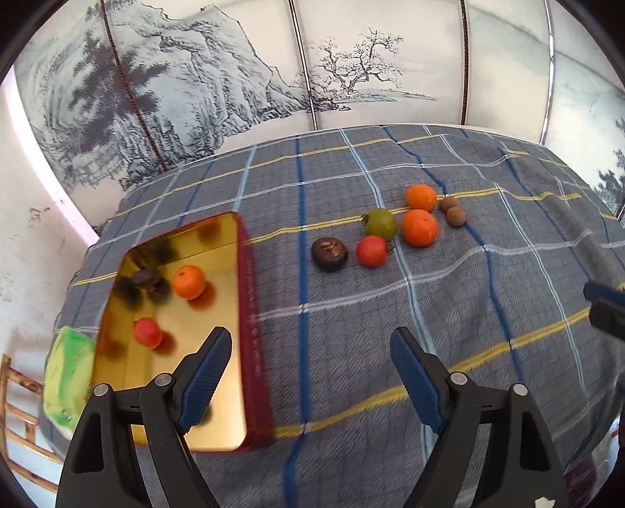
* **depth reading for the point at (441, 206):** 269 mm
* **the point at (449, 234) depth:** 250 mm
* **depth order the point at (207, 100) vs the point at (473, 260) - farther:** The point at (207, 100)
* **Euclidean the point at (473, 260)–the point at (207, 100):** 708 mm
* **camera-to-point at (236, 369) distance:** 193 mm
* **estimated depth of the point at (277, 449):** 142 mm
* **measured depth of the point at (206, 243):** 284 mm
